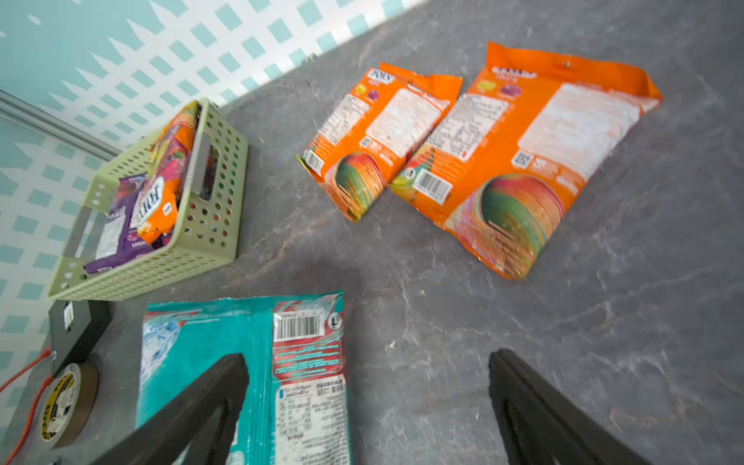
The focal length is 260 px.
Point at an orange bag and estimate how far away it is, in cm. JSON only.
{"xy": [497, 175], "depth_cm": 21.2}
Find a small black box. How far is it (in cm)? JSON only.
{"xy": [78, 318], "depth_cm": 42.5}
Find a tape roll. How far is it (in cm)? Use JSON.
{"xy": [68, 404], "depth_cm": 37.3}
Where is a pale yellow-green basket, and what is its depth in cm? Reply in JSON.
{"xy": [202, 246], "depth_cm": 30.2}
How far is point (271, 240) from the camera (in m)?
0.329
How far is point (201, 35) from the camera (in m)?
0.443
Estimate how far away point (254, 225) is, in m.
0.352
